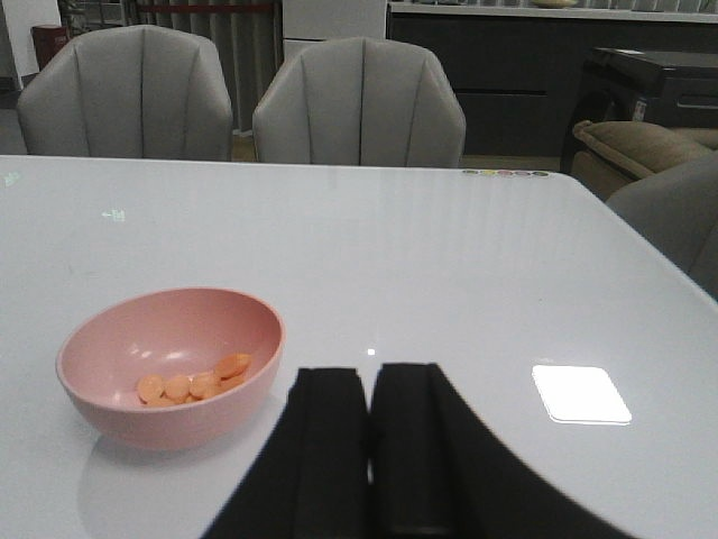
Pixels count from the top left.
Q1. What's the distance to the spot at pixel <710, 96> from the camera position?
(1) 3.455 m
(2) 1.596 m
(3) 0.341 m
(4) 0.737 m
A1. 2

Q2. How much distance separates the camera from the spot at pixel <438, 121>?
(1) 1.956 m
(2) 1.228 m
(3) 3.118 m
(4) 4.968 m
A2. 2

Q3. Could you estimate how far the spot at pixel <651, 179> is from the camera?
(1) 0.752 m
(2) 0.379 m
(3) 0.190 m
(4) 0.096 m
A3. 1

